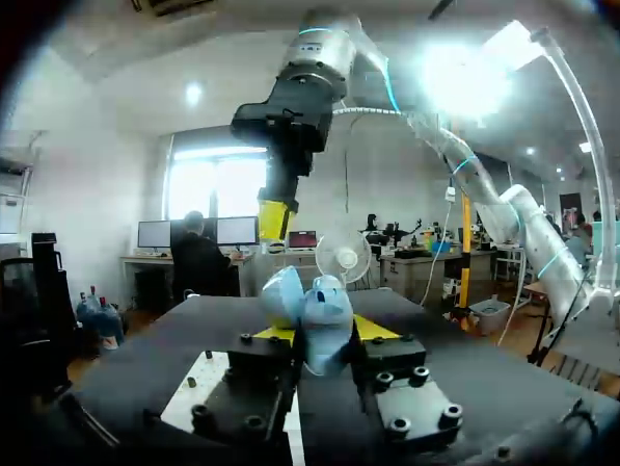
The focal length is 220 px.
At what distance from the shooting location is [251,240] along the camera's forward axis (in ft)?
7.737

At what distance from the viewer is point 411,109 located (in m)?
0.292

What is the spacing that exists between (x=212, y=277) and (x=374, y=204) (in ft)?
7.316

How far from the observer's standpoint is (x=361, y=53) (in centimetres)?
23.8

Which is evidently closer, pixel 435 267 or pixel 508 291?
pixel 435 267

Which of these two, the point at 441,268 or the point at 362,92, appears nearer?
the point at 362,92

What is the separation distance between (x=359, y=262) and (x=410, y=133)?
273.9cm

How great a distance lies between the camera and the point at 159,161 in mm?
2674

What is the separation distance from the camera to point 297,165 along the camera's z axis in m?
0.226

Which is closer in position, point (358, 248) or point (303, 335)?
point (303, 335)

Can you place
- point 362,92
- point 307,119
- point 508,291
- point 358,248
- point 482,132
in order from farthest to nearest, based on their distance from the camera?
point 482,132, point 508,291, point 358,248, point 362,92, point 307,119

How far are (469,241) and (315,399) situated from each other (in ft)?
3.164

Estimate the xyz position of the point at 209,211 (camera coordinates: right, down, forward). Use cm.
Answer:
(-141.6, -29.8, 283.4)

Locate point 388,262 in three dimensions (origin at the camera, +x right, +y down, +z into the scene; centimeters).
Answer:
(64.1, 24.2, 169.3)

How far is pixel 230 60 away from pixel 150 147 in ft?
6.874

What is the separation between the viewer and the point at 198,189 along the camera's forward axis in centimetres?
282.1

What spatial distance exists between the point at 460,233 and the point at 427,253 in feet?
4.995

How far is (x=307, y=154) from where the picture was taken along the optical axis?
229mm

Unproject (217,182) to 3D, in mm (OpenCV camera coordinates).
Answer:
(-1314, -708, 2847)

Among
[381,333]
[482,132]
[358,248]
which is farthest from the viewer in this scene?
[482,132]

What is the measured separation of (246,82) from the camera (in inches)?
74.25

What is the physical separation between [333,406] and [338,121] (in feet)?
10.364

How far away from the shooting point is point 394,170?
2911 millimetres
